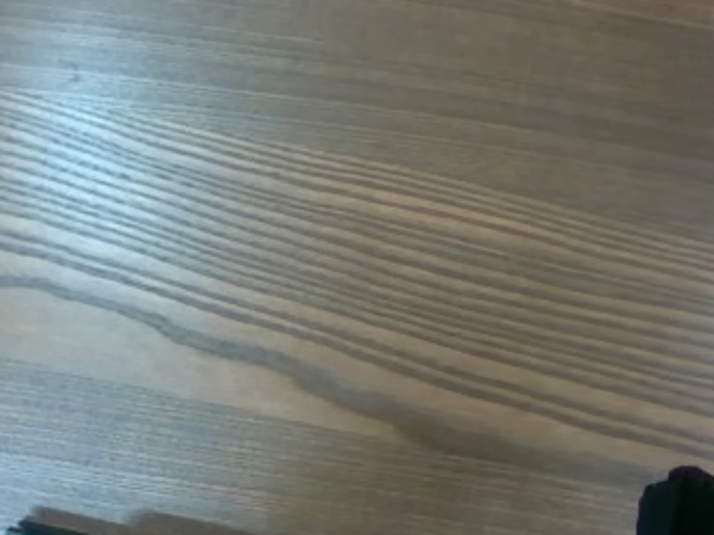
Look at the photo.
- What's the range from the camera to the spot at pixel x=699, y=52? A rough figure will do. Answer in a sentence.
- The distance from the camera to the spot at pixel x=699, y=52 comes out to 41 cm.
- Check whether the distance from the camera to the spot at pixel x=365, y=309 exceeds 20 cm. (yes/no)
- Yes.
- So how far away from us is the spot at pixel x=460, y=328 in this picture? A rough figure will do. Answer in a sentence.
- From the lens, the spot at pixel x=460, y=328 is about 39 cm away.
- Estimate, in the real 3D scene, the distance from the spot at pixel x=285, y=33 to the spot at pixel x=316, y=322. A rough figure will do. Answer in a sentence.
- From the spot at pixel x=285, y=33 to the spot at pixel x=316, y=322 it is 17 cm.
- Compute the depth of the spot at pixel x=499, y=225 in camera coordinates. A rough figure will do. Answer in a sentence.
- The spot at pixel x=499, y=225 sits 40 cm from the camera.
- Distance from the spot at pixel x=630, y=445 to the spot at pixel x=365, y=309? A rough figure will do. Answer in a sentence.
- As the crow flies, the spot at pixel x=365, y=309 to the spot at pixel x=630, y=445 is 16 cm.
